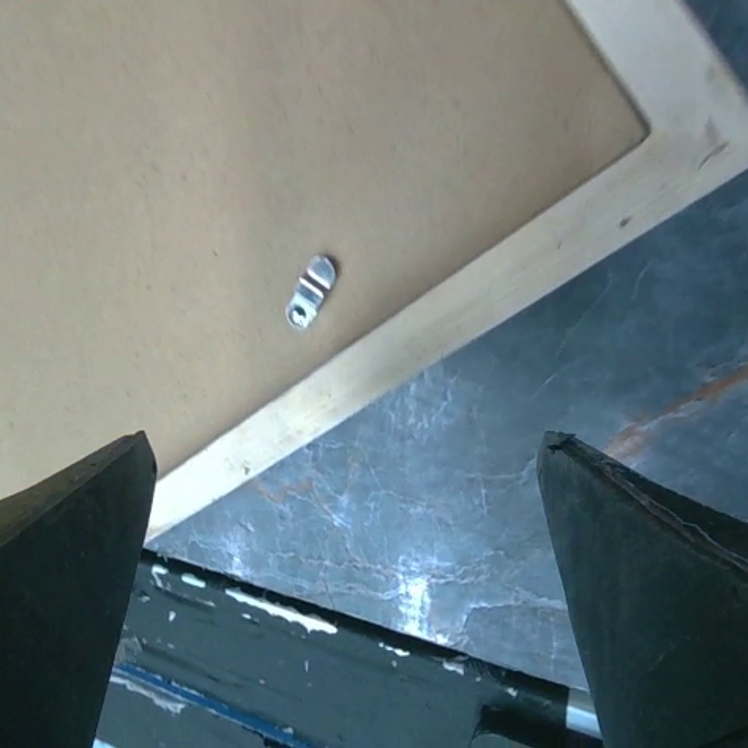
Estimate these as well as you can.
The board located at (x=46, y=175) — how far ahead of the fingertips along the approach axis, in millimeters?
107 millimeters

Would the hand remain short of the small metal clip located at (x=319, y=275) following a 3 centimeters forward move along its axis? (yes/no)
yes

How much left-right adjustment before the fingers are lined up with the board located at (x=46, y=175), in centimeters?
9.7 centimeters left

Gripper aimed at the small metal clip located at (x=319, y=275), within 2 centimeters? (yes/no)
yes

